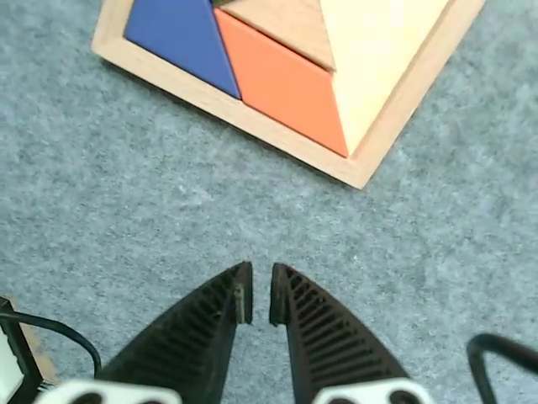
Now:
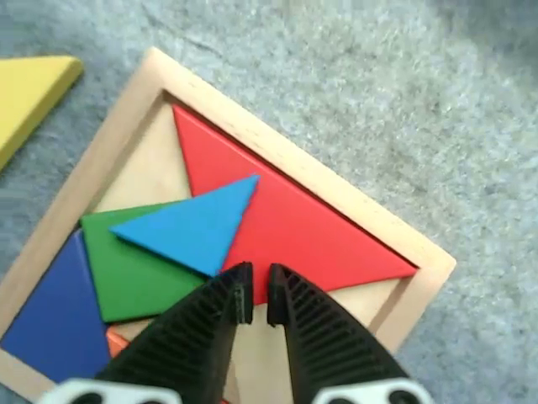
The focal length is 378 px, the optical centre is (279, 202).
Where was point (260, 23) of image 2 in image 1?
out of view
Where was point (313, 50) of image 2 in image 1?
out of view
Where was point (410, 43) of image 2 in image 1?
out of view
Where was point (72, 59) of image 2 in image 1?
out of view
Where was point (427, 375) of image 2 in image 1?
[515, 36]
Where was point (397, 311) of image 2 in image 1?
out of view
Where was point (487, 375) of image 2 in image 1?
out of view
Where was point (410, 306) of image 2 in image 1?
out of view
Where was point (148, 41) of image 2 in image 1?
out of view
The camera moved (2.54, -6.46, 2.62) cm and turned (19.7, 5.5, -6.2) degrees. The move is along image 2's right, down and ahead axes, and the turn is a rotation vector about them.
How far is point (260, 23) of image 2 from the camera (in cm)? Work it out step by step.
Same point in image 1: out of view, so can't triangulate
Depth ~ 12.9 cm
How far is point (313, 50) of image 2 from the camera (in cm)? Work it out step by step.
Same point in image 1: out of view, so can't triangulate
Depth ~ 13.1 cm
